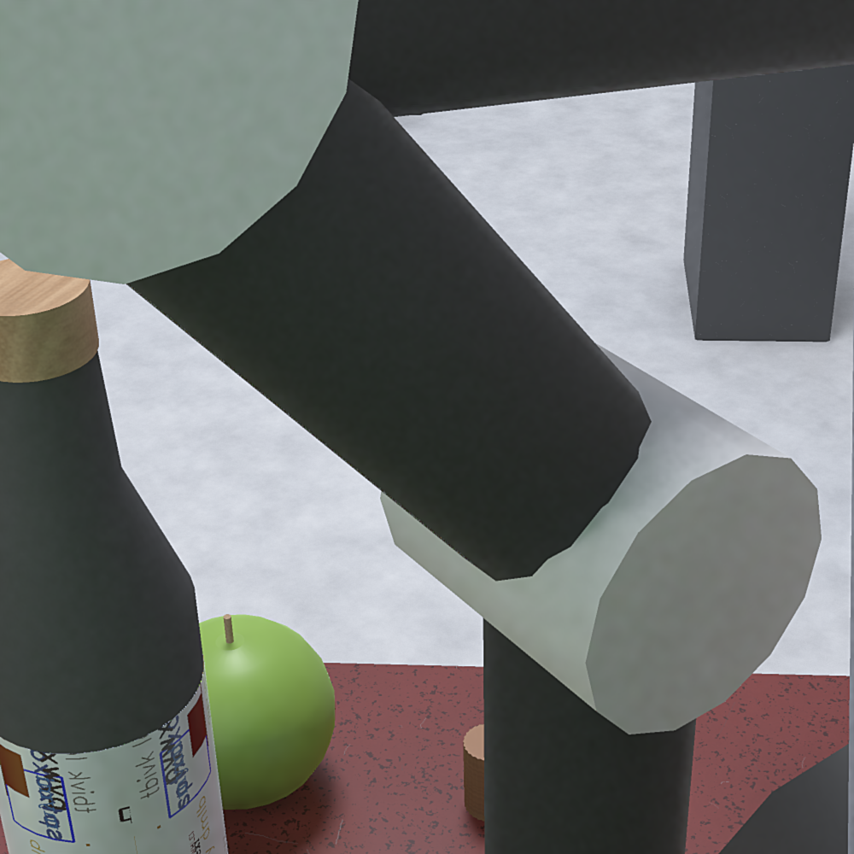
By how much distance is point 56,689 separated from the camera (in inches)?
15.84

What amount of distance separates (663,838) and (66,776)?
0.150 metres

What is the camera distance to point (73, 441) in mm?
385

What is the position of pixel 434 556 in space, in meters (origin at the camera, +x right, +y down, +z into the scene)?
(0.002, 0.029, 0.369)

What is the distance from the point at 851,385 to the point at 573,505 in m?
1.777

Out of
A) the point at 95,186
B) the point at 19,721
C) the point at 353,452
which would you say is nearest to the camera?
the point at 95,186

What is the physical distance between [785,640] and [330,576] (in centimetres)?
46.7

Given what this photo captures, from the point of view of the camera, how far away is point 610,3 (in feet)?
1.006

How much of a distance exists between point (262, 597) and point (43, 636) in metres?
1.310

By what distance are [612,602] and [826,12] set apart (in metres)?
0.147

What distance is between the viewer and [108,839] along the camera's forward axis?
43.0cm

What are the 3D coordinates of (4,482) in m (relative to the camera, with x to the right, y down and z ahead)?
(-0.100, 0.013, 0.390)

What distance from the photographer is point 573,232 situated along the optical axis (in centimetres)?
241.3

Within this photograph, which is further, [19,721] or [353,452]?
[19,721]

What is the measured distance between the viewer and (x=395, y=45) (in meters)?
0.267

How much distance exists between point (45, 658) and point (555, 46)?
19.7cm

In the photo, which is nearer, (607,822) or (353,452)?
(353,452)

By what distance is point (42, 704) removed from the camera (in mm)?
405

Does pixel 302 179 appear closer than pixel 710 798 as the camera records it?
Yes

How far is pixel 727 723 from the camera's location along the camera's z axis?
0.584 meters

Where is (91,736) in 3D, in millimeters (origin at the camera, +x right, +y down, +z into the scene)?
(-83, 77, 411)

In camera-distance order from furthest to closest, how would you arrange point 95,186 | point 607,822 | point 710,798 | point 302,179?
point 710,798 → point 607,822 → point 302,179 → point 95,186

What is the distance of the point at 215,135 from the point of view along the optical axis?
22.5 centimetres
